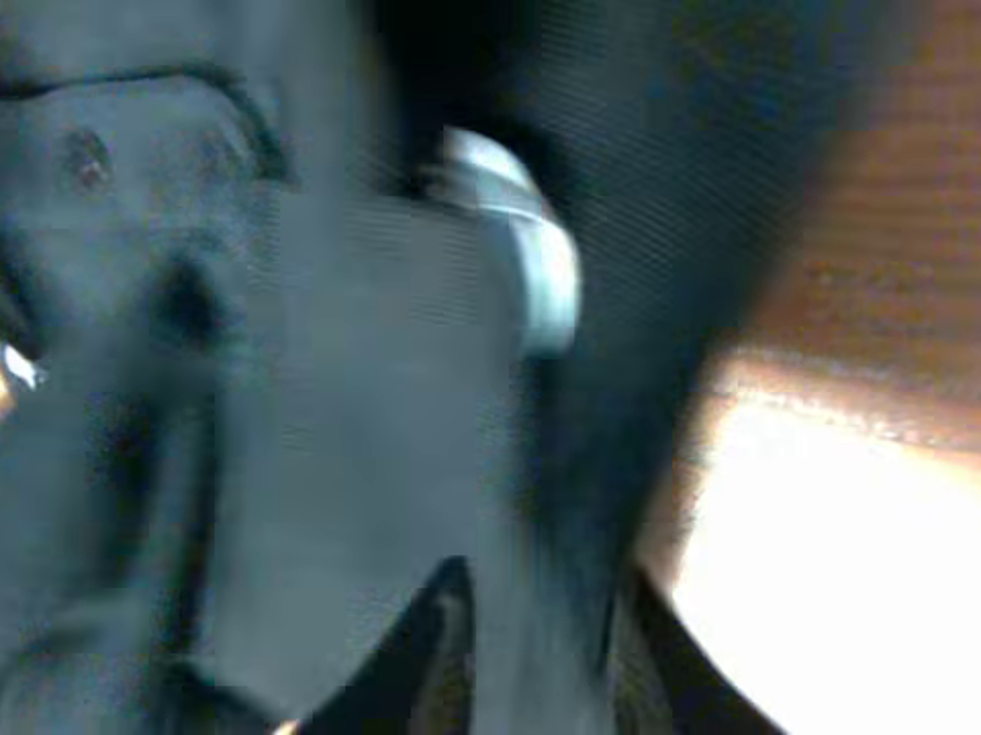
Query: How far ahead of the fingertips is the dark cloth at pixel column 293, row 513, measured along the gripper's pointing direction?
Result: 58 mm
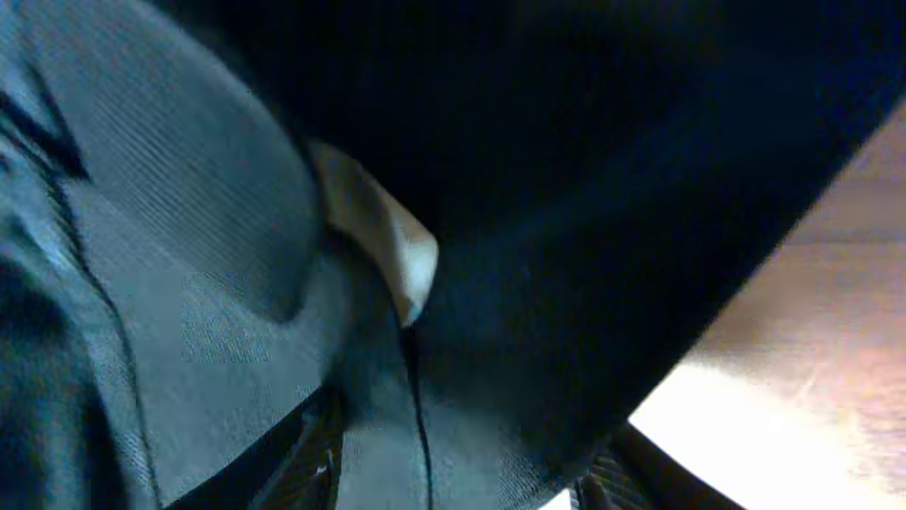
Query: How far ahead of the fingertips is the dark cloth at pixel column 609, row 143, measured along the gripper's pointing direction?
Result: 8 mm
